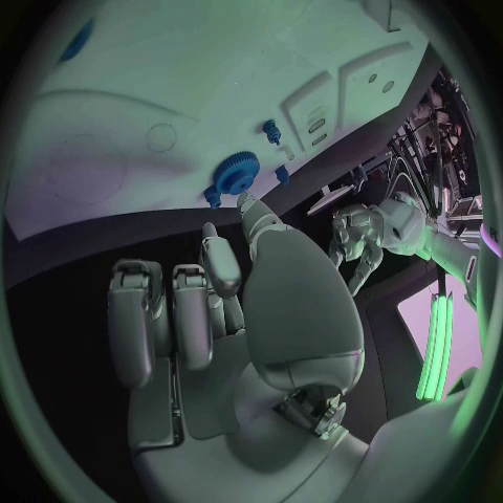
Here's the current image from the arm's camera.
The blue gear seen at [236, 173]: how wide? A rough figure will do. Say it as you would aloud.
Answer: six centimetres
